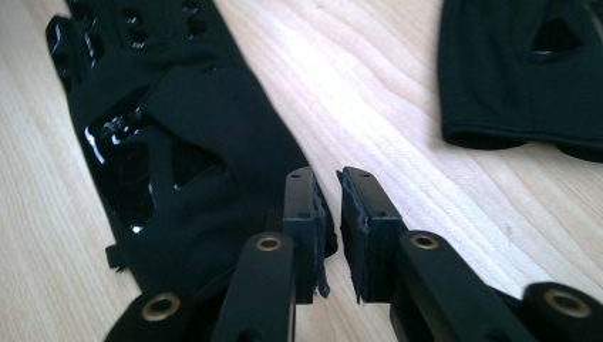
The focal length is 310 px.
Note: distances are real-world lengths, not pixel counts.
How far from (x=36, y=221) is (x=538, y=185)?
25.4 centimetres

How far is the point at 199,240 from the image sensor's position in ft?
0.408

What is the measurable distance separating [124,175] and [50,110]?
0.073 m

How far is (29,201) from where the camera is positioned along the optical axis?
0.512 ft

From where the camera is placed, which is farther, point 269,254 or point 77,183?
point 77,183

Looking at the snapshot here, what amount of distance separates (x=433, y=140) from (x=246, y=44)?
121 millimetres

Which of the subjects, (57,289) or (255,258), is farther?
(57,289)

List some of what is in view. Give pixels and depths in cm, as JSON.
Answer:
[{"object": "glove", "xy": [178, 143], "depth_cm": 15.1}]

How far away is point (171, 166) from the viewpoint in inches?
5.78

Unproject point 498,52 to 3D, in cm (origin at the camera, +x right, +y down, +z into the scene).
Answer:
(10.7, -6.5, 16.5)

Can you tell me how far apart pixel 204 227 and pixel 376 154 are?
0.304ft

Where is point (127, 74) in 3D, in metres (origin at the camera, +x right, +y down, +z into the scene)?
(-0.091, -0.051, 0.161)

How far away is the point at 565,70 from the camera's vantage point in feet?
0.518

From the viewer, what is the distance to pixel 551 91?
15.5 centimetres

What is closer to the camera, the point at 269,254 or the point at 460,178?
the point at 269,254

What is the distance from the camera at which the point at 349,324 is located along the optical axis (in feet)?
0.449

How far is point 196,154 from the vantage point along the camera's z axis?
5.86 inches

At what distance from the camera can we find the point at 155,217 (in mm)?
139
